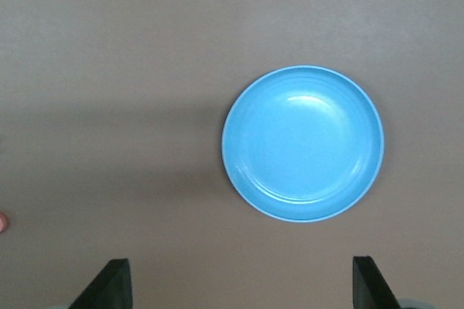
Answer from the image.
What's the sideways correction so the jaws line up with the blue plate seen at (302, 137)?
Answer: Right: 5.9 centimetres
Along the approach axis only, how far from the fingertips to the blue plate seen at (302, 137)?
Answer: About 31.8 centimetres
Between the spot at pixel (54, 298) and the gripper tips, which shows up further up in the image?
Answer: The gripper tips
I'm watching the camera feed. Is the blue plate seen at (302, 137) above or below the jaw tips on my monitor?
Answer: Above
